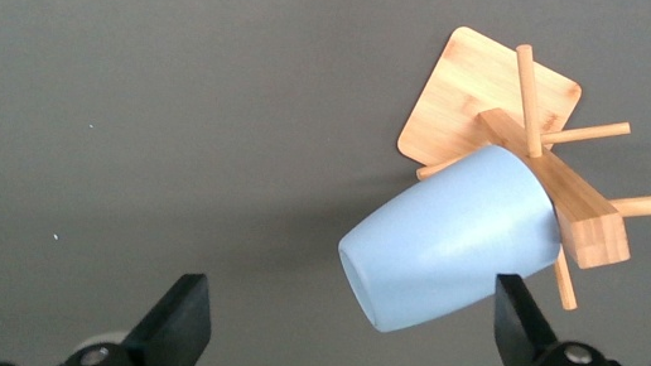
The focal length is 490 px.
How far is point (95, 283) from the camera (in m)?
0.62
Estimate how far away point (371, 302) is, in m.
0.26
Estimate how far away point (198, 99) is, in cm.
58.4
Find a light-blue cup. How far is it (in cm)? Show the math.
Position in the image: (428, 255)
Opposite edges: (353, 289), (544, 192)
Apparent span = sqrt((544 - 353)^2 + (289 - 192)^2) = 214 px
Actual span ≈ 11.7 cm
Distance = focal length * actual span / apparent span = 490 * 11.7 / 214 = 26.8 cm
